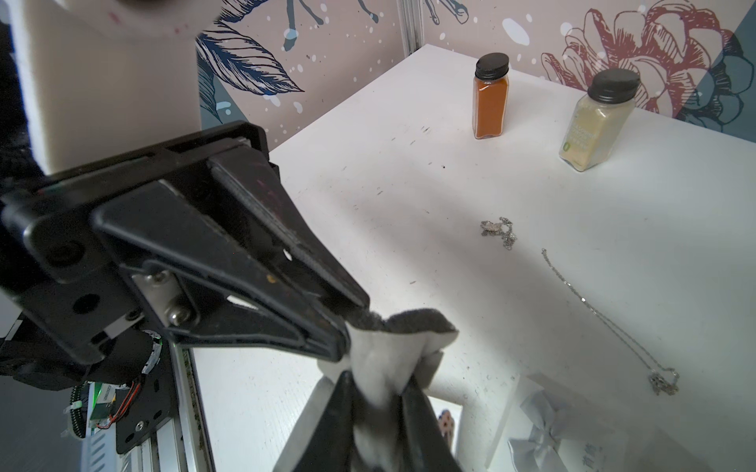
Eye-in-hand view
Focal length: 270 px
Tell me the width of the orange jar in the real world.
roughly 4.6 cm
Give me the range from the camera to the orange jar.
roughly 35.7 cm
